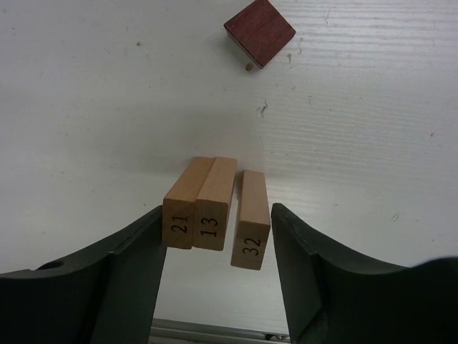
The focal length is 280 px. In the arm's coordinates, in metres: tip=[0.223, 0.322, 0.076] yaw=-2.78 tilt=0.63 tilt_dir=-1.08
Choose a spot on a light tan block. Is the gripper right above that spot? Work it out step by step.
Light tan block: at (179, 206)
Spot straight below the gripper: (220, 210)
Offset right in the image ~ -0.015 m
Offset up in the image ~ 0.011 m
Image right, in the arm's axes = (cos(yaw), sin(yaw)) = (cos(-2.78), sin(-2.78)) = (-0.935, -0.354)
Image up, in the arm's axes = (-sin(yaw), cos(yaw)) = (0.354, -0.935)
Move = offset right * image right + offset up * image up = -0.015 * (-0.935, -0.354) + 0.011 * (0.354, -0.935) = (0.018, -0.005) m
New position = tip + move = (0.223, 0.322) + (0.018, -0.005) = (0.241, 0.317) m
Distance to move = sqrt(0.018**2 + (-0.005)**2) = 0.019 m
Lined up (within 0.02 m)? 0.019 < 0.02, so yes
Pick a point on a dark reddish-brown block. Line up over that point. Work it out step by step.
Dark reddish-brown block: at (260, 30)
Spot straight below the gripper: (220, 210)
Offset right in the image ~ 0.020 m
Offset up in the image ~ 0.092 m
Image right, in the arm's axes = (cos(yaw), sin(yaw)) = (cos(-2.78), sin(-2.78)) = (-0.935, -0.354)
Image up, in the arm's axes = (-sin(yaw), cos(yaw)) = (0.354, -0.935)
Move = offset right * image right + offset up * image up = 0.020 * (-0.935, -0.354) + 0.092 * (0.354, -0.935) = (0.014, -0.093) m
New position = tip + move = (0.223, 0.322) + (0.014, -0.093) = (0.237, 0.229) m
Distance to move = sqrt(0.014**2 + (-0.093)**2) = 0.094 m
Already lined up (within 0.02 m)? 0.094 >= 0.02, so no
